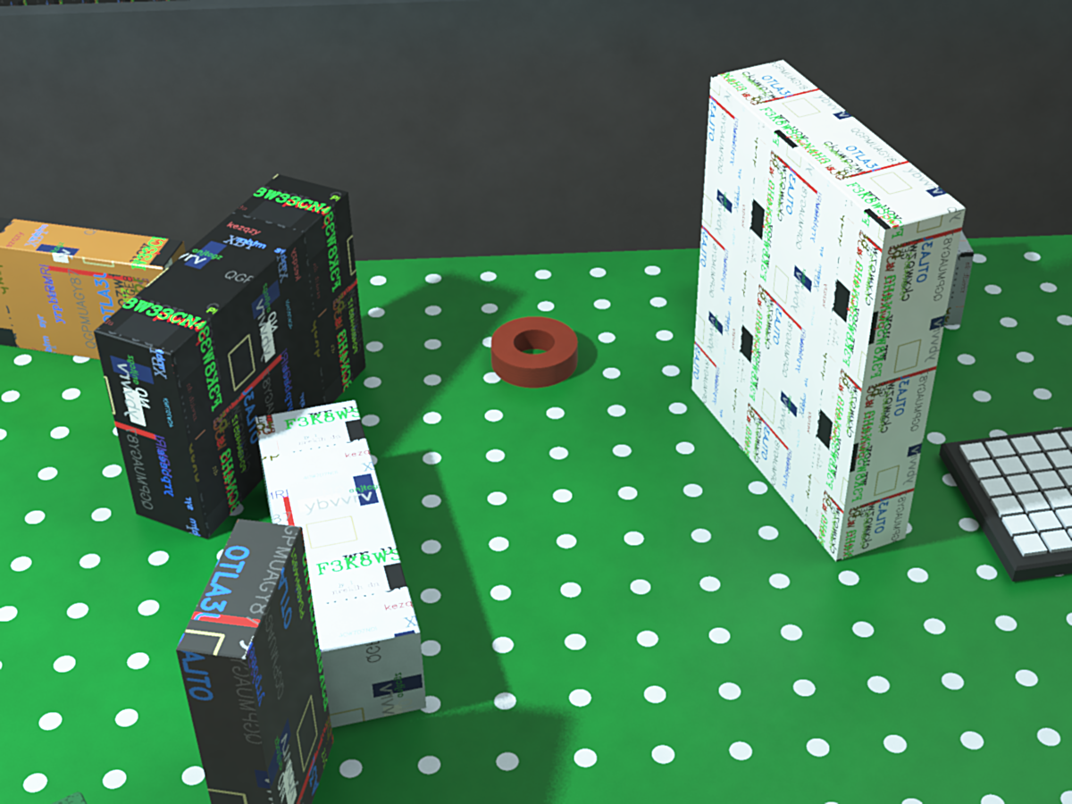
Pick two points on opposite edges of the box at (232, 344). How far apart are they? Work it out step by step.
Physical size ≈ 23.7 cm
Edges: (124, 463), (350, 218)
Apparent size = sqrt((350 - 124)^2 + (463 - 218)^2) = 333 px
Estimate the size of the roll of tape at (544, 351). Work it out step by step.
Physical size ≈ 6.5 cm
Edges: (491, 351), (576, 351)
Apparent size = 576 - 491 = 85 px
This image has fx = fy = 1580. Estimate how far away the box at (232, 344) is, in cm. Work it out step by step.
Distance = focal length * physical size / apparent size = 1580 * 23.7 / 333 = 112.5 cm
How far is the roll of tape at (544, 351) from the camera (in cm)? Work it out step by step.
Distance = focal length * physical size / apparent size = 1580 * 6.5 / 85 = 120.8 cm
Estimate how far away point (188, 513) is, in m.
1.073
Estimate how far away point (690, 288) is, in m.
1.307
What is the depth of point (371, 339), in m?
1.258
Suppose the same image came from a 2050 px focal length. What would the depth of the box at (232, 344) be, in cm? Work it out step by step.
Distance = focal length * physical size / apparent size = 2050 * 23.7 / 333 = 145.9 cm
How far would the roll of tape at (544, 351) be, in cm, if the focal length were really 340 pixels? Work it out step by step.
Distance = focal length * physical size / apparent size = 340 * 6.5 / 85 = 26.0 cm
